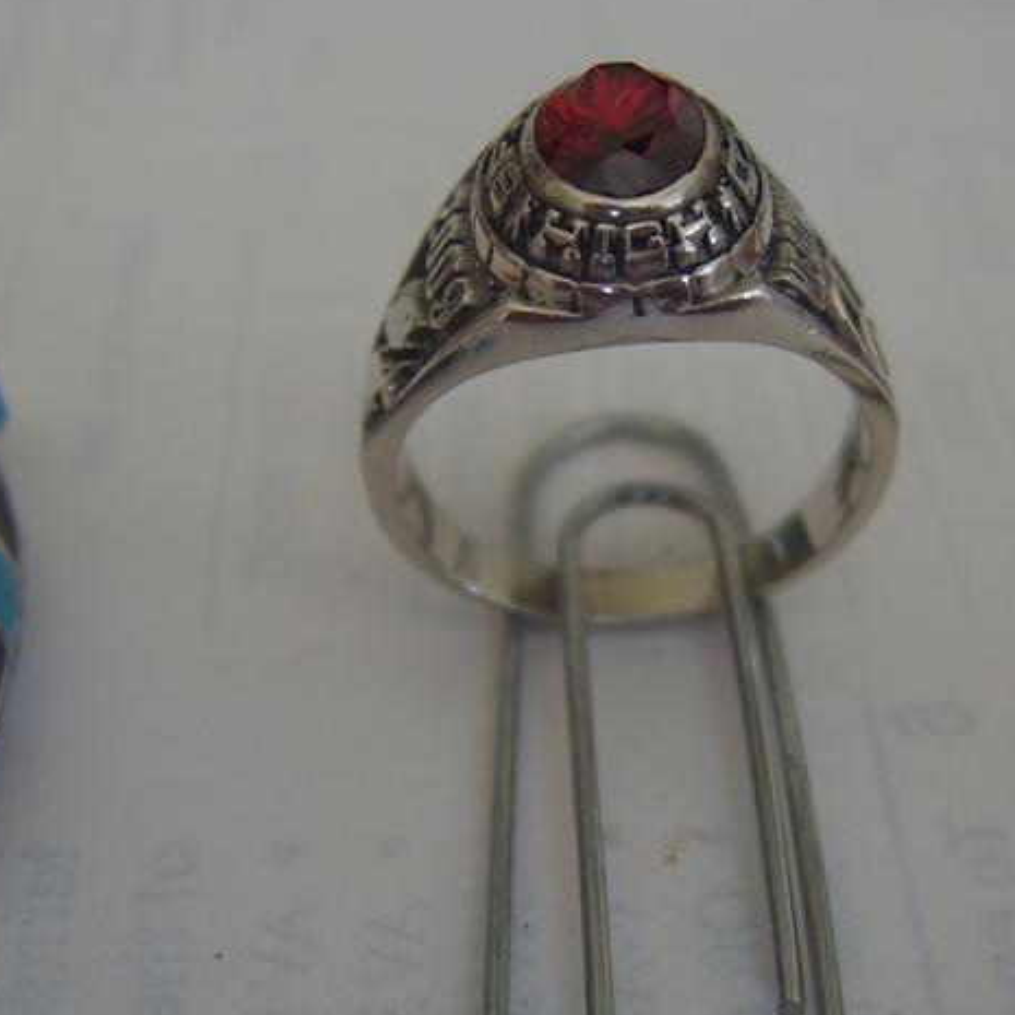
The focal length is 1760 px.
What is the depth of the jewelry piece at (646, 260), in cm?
7.3
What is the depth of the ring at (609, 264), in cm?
7.3
